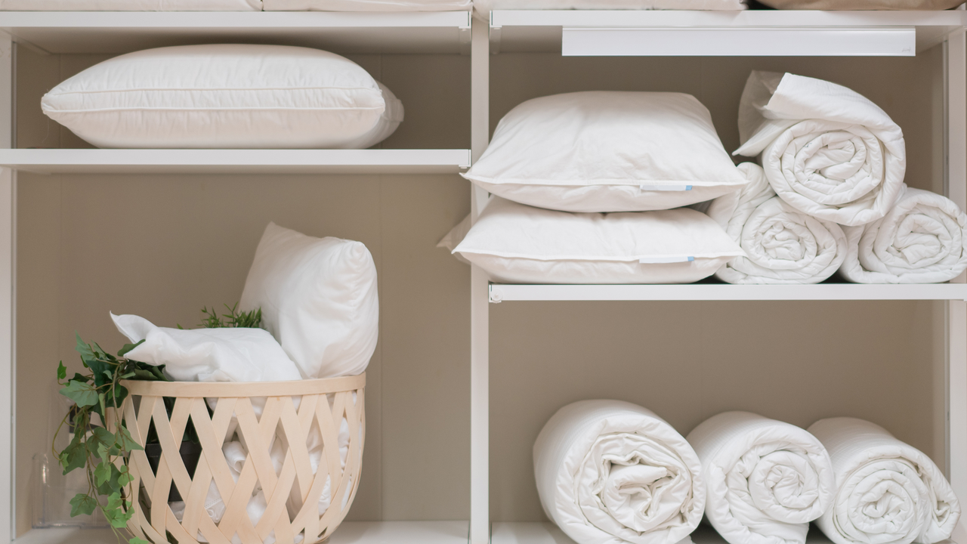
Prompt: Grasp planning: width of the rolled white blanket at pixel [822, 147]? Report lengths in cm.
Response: 23 cm

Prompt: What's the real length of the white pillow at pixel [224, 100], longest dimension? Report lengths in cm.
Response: 62 cm

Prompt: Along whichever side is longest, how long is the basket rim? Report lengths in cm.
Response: 40 cm

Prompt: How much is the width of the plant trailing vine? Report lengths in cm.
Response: 24 cm

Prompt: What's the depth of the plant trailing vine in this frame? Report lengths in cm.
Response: 157 cm

